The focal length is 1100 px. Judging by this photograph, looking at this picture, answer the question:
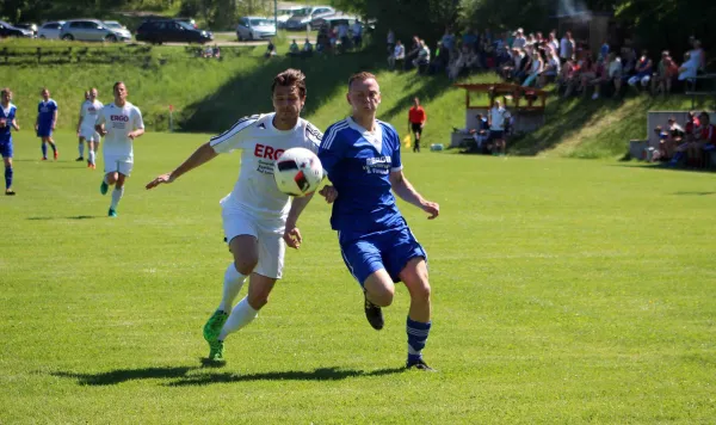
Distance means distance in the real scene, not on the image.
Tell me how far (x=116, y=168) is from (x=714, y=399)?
1334 centimetres

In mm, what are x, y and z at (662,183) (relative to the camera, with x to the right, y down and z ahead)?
(6973, -669, 25266)

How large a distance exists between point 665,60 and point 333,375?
1295 inches

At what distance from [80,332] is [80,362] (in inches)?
45.5

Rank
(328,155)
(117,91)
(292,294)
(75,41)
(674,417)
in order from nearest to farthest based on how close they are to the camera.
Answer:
(674,417), (328,155), (292,294), (117,91), (75,41)

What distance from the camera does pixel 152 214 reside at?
61.8 ft

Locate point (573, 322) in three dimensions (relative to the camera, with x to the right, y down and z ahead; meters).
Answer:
(1.87, 0.96, 9.59)

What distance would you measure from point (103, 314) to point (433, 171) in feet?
67.3

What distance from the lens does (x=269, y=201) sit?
8156 millimetres

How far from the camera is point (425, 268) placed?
7664 millimetres

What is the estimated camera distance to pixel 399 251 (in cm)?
765

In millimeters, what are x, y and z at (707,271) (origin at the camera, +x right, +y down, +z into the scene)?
(3940, 667, 12469)

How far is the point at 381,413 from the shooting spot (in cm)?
648

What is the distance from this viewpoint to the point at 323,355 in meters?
8.30

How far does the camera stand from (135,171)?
29.2 metres

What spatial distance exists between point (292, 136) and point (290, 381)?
1.81 metres

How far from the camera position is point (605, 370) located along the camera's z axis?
768cm

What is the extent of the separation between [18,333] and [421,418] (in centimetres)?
411

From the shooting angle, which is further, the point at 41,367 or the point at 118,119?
the point at 118,119

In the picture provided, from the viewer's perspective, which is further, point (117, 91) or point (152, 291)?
point (117, 91)

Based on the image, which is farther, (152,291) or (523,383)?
(152,291)

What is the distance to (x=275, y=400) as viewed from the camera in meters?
6.84

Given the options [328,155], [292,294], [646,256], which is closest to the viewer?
[328,155]
